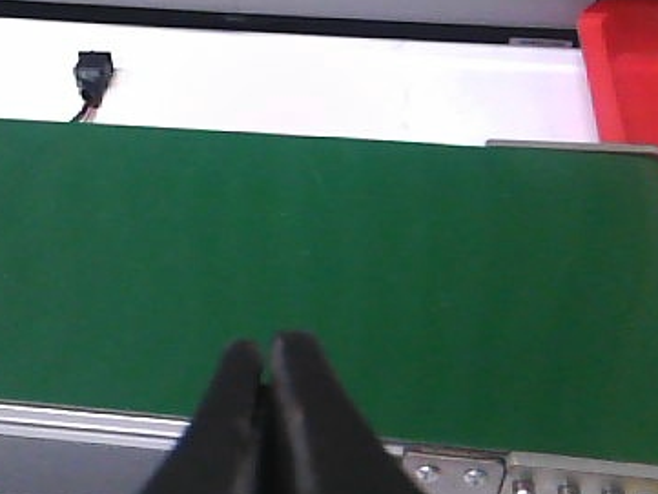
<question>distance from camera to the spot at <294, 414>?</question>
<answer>9.3cm, roughly.</answer>
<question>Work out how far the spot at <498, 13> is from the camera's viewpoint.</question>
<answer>56.1cm.</answer>
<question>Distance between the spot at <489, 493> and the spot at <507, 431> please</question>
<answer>That's roughly 2.3cm.</answer>
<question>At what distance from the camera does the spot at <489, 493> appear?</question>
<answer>It's roughly 32.0cm from the lens.</answer>
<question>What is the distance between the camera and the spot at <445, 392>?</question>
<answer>About 32.3cm.</answer>
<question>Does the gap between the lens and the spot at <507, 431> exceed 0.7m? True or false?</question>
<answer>False.</answer>
